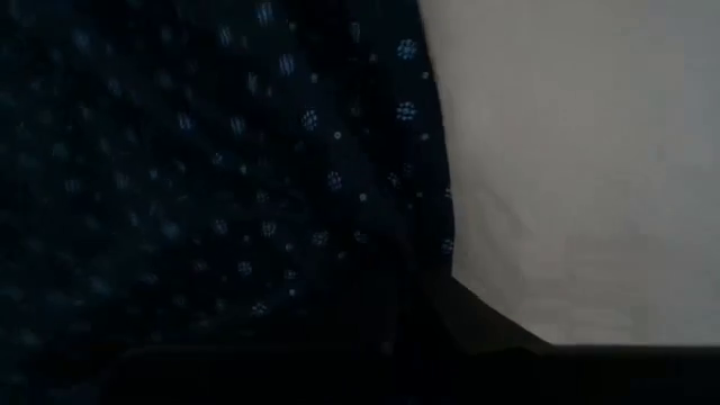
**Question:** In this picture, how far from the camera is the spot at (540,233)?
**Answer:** Approximately 11.1 centimetres

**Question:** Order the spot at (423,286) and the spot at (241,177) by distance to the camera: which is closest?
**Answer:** The spot at (423,286)

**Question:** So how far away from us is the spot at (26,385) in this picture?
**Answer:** Approximately 15.2 centimetres

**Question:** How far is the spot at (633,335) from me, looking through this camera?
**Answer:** Approximately 10.6 centimetres

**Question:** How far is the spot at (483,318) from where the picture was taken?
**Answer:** Approximately 6.6 centimetres

